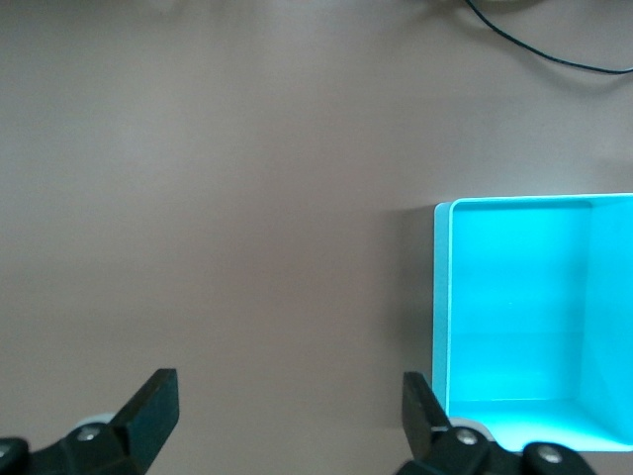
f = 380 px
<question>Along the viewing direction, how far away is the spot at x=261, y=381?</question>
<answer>57.9 centimetres.</answer>
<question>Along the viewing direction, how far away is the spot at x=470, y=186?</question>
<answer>53.6 centimetres.</answer>
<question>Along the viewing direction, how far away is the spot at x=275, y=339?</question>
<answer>57.0 centimetres.</answer>
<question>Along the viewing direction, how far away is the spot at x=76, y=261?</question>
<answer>56.1 centimetres.</answer>
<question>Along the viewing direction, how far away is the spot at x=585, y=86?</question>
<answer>51.6 centimetres.</answer>
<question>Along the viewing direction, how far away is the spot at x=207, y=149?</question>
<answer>53.7 centimetres.</answer>
